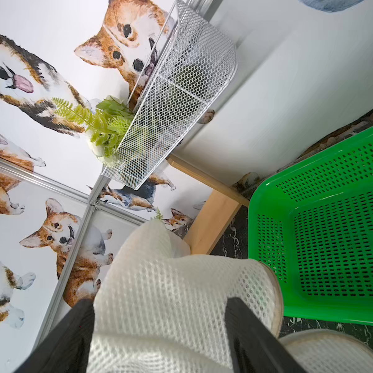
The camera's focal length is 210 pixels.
<question>In three-dimensional space, how far apart are the spot at (168,123) and the spot at (195,14) (centimeters)?</question>
<answer>16.7</answer>
<question>In three-dimensional space, how far apart are the spot at (351,253) and the spot at (303,86) (centimeters)?</question>
<answer>32.3</answer>
<question>In three-dimensional space, how far apart are the spot at (186,73) and the spot at (349,209) (centimeters)?</question>
<answer>39.4</answer>
<question>What distance is the spot at (195,14) from the camera at (centimeters)?</question>
<answer>34.4</answer>
<question>The spot at (168,123) is how far from the camera (centimeters)?</question>
<answer>41.6</answer>
<question>Between the spot at (102,254) and the spot at (351,253), which is further from where the shot was taken?</question>
<answer>spot at (102,254)</answer>
<question>What depth does the camera see the spot at (186,73) at (centimeters)?</question>
<answer>36.1</answer>
<question>Is the separation between the spot at (303,86) and the camera under 28 cm? (yes/no)</question>
<answer>No.</answer>
